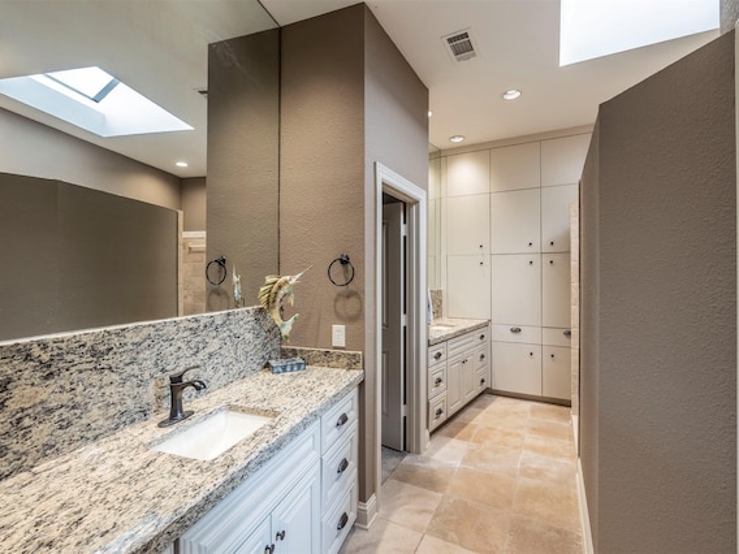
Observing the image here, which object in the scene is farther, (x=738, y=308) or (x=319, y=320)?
(x=319, y=320)

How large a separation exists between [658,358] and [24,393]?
193 cm

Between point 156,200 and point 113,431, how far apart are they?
87 centimetres

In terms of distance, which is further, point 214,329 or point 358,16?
point 358,16

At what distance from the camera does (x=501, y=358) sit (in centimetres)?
417

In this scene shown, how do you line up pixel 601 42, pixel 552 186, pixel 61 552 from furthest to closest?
pixel 552 186, pixel 601 42, pixel 61 552

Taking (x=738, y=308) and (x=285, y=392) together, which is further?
(x=285, y=392)

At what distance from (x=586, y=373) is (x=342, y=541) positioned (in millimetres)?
1721

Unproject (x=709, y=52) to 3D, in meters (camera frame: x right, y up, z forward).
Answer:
(0.99, 0.65, 1.01)

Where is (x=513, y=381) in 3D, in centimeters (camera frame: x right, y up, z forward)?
(170, -124, 411)

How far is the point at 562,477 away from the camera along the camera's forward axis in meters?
2.51

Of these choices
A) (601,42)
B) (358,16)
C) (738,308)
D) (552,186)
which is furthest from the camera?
(552,186)

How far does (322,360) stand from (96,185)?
1342 mm

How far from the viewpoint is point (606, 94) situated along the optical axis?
317 centimetres

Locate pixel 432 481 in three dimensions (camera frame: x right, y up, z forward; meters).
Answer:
(0.45, -1.46, 2.46)

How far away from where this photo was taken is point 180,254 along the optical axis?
153 centimetres

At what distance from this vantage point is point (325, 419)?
60.9 inches

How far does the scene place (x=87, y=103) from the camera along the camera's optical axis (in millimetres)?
1144

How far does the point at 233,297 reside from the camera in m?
1.84

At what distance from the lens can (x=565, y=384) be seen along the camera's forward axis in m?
3.85

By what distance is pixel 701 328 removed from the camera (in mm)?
1041

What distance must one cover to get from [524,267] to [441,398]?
6.19ft

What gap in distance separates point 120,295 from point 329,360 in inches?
43.3
